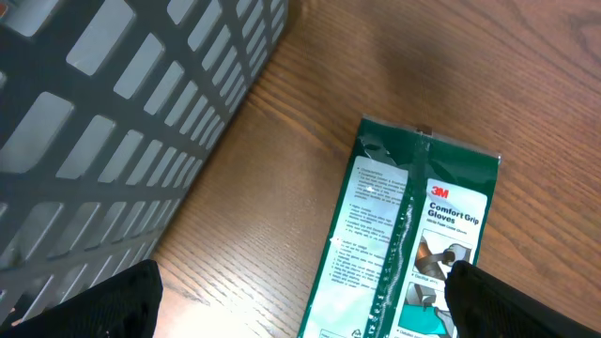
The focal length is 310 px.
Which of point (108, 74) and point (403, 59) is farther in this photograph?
point (403, 59)

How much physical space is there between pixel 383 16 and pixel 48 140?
1.047 ft

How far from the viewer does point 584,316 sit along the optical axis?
27.6cm

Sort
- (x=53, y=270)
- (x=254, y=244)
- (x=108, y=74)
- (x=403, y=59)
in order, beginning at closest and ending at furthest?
1. (x=108, y=74)
2. (x=53, y=270)
3. (x=254, y=244)
4. (x=403, y=59)

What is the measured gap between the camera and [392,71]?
31.2 centimetres

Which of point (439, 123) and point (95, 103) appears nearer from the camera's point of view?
point (95, 103)

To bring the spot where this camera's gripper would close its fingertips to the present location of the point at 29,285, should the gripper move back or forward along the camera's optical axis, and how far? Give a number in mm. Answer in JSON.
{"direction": "forward", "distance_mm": 28}

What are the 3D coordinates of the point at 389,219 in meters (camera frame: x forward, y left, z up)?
(0.278, -0.078, -0.045)

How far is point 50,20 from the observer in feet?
0.254

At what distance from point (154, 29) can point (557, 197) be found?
359mm

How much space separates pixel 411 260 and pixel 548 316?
0.218 metres

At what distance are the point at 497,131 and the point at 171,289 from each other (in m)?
0.352

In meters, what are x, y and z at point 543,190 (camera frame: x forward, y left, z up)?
(0.293, -0.233, -0.020)

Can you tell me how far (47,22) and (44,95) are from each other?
0.021 meters

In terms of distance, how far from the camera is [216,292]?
0.933ft

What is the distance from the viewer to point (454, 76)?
0.310 m

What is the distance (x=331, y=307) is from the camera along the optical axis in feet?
0.883

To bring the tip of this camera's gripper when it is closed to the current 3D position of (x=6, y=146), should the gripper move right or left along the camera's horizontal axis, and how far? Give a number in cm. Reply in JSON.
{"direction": "left", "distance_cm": 8.1}

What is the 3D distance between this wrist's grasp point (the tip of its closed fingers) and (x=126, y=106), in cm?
9.4

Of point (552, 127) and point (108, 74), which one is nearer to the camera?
point (108, 74)

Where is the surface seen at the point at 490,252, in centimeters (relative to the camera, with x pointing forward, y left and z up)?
(28.5, -17.7, -7.8)

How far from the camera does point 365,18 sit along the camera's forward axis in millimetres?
321

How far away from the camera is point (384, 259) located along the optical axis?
0.893 feet

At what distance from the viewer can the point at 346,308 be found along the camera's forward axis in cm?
26.8

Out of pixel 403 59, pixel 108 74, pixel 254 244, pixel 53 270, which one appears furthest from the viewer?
pixel 403 59

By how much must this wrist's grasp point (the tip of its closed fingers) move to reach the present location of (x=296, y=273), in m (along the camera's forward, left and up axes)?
(0.190, 0.005, -0.064)

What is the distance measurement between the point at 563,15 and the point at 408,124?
207mm
